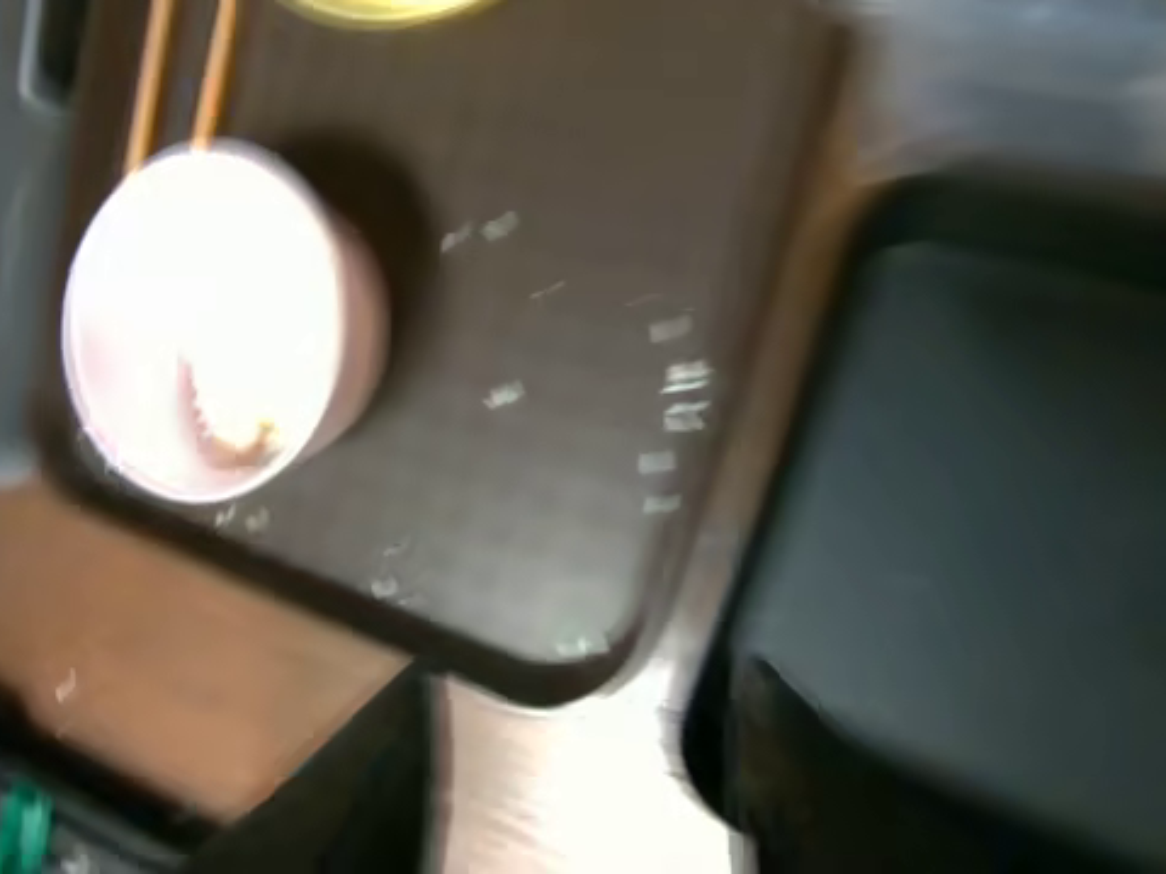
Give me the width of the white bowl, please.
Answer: roughly 12.7 centimetres
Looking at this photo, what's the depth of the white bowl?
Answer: roughly 30.2 centimetres
